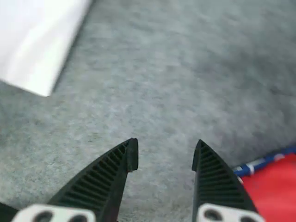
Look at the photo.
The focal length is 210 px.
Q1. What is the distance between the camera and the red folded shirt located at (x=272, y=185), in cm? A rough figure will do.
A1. 21 centimeters.

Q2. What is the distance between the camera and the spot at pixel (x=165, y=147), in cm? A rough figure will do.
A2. 24 centimeters.

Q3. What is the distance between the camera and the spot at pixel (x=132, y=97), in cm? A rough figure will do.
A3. 21 centimeters.

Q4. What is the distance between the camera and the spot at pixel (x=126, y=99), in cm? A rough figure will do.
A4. 21 centimeters.

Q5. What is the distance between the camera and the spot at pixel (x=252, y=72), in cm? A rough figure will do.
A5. 20 centimeters.

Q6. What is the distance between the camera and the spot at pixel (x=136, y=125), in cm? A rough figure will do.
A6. 22 centimeters.

